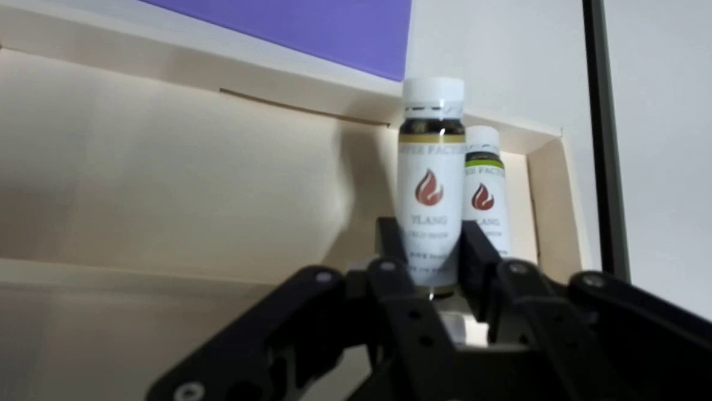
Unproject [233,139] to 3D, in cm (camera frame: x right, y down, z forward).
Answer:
(-5.3, -2.6, 18.9)

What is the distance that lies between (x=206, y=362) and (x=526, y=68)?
0.259m

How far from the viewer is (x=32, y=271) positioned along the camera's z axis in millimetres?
143

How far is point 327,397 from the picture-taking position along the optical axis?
0.561 feet

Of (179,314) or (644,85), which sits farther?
(644,85)

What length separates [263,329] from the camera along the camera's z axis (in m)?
0.098

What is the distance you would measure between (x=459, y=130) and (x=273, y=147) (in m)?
0.084

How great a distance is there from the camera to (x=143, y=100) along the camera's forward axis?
0.595 feet

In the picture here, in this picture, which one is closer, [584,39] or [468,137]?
[468,137]

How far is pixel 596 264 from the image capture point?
25.0 cm

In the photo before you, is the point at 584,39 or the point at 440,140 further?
the point at 584,39

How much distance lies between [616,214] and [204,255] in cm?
23.6

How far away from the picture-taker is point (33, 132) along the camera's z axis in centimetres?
16.3

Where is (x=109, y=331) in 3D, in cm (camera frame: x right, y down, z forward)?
(-8.5, 4.5, 15.2)

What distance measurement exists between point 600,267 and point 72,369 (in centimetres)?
25.4

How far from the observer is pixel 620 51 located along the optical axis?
0.323 m

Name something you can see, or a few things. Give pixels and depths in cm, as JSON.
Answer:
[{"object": "white-capped bottle", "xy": [432, 192], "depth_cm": 15.2}, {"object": "green-banded bottle", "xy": [484, 180], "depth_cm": 21.0}]

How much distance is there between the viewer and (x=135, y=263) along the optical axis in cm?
16.1
